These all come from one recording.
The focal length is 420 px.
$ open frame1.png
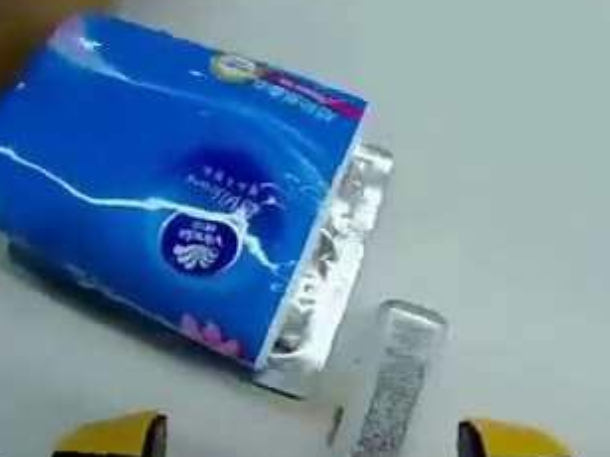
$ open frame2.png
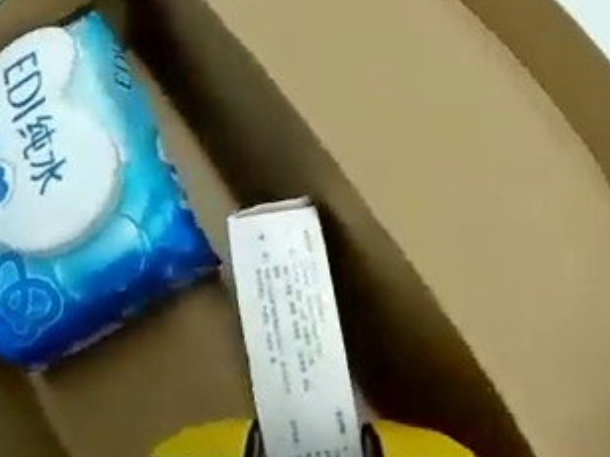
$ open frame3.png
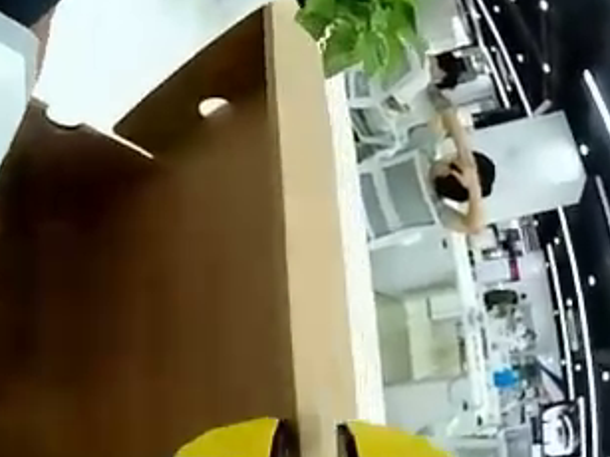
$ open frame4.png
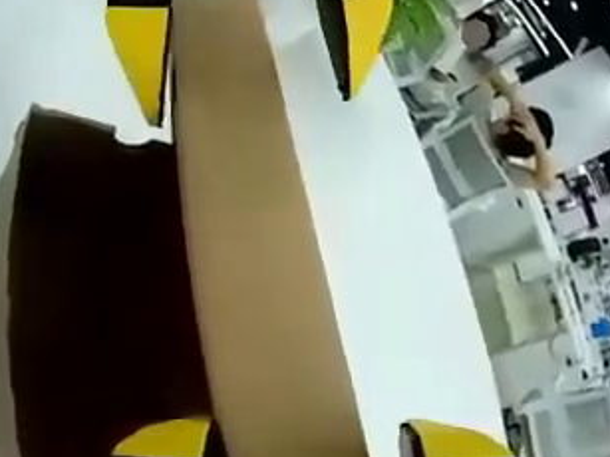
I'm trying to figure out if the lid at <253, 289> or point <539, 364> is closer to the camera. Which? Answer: The lid at <253, 289>
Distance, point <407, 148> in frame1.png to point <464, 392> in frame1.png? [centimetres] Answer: 12.1 cm
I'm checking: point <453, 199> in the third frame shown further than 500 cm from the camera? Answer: No
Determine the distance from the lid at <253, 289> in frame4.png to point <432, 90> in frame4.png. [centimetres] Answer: 267.4 cm
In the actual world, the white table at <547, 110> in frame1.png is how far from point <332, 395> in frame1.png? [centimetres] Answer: 21.2 cm
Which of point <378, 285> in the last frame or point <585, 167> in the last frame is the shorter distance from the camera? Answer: Point <378, 285> in the last frame
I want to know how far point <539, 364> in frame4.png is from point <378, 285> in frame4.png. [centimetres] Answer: 246.5 cm
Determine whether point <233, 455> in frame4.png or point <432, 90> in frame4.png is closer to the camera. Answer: Point <233, 455> in frame4.png
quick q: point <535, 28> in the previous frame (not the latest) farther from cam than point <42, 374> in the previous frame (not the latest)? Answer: Yes
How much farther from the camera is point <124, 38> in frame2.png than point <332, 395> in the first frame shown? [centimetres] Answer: 3.4 cm
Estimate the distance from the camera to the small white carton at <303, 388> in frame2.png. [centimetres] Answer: 11.2 cm
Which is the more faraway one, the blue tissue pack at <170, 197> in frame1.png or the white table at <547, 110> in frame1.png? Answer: The white table
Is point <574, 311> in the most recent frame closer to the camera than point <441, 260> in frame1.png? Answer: No
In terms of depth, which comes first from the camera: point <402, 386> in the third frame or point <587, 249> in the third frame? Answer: Point <402, 386> in the third frame
